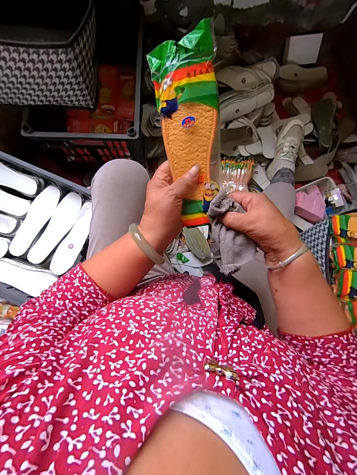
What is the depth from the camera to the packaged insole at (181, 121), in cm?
28.7
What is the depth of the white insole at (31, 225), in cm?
60.7
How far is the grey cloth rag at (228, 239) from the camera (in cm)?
30.5
